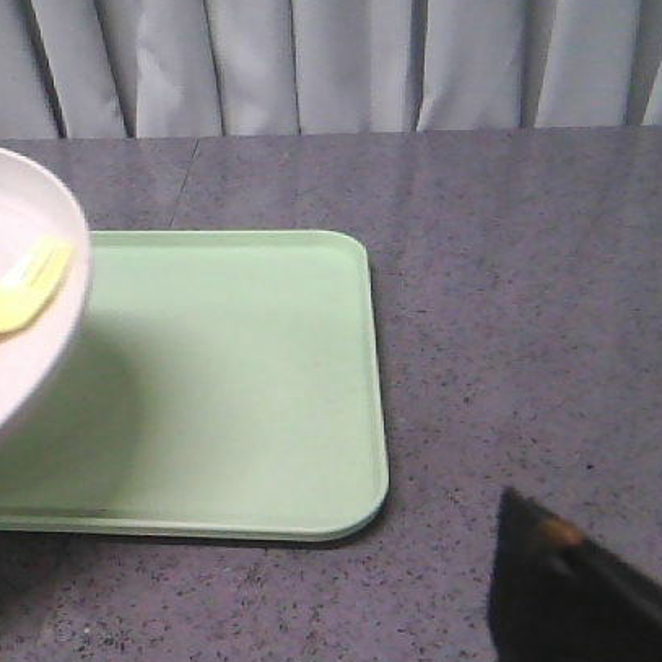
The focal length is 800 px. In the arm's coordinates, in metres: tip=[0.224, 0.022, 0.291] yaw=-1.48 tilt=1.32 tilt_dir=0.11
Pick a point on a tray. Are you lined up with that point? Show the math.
Tray: pixel (210, 407)
Where the gripper would land if lowered straight down: below the picture
Gap right in the picture ≈ -0.025 m
Gap up in the picture ≈ 0.248 m
Picture right, in the arm's axes = (cos(yaw), sin(yaw)) = (cos(-1.48), sin(-1.48)) = (0.091, -0.996)
Picture up, in the arm's axes = (-sin(yaw), cos(yaw)) = (0.996, 0.091)
Move = gap right × picture right + gap up × picture up = -0.025 × (0.091, -0.996) + 0.248 × (0.996, 0.091) = (0.245, 0.047) m
Goal = tip + move = (0.224, 0.022) + (0.245, 0.047) = (0.469, 0.069) m
Length of the move = √(0.245² + 0.047²) = 0.249 m
Lined up (within 0.02 m)? 0.249 ≥ 0.02, so no
